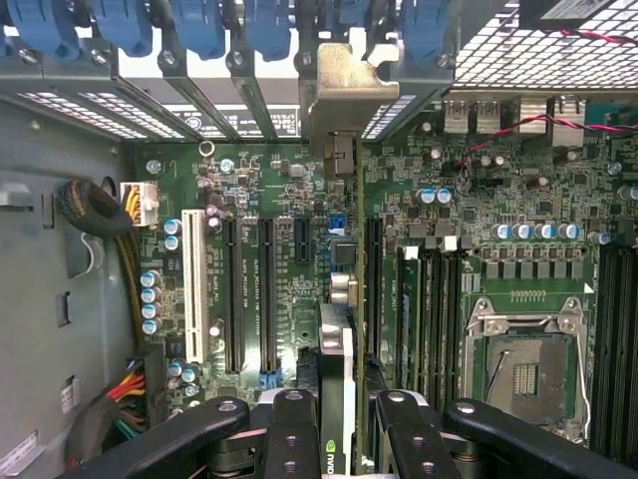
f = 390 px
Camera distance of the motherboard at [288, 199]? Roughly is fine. 23 centimeters
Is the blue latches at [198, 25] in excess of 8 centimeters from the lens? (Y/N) Y
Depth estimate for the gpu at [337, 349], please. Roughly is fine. 13 centimeters
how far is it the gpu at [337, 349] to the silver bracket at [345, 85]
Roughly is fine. 8 centimeters
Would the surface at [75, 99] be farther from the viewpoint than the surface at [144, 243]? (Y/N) N
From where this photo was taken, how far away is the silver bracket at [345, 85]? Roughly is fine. 12 centimeters
